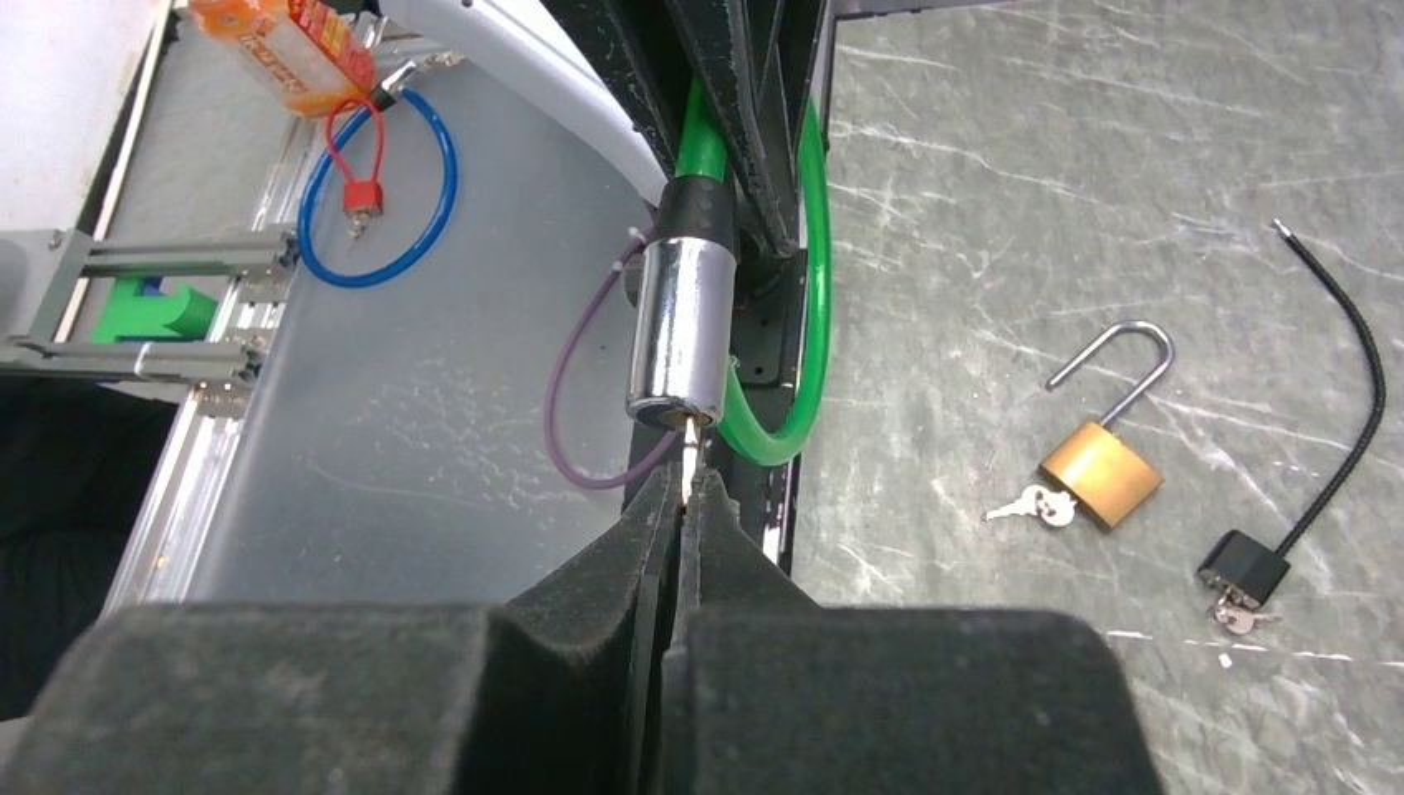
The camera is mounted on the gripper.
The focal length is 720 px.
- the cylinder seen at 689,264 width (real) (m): 0.020
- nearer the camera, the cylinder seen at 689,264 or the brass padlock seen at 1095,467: cylinder
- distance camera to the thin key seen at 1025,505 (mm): 463
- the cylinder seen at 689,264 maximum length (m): 0.042
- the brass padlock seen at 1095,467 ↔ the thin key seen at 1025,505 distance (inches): 1.9
